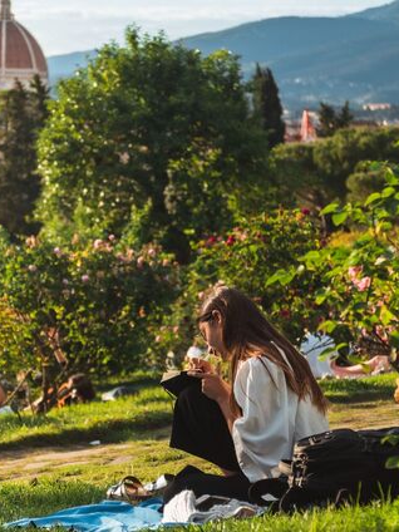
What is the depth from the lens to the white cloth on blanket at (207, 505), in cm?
552.3
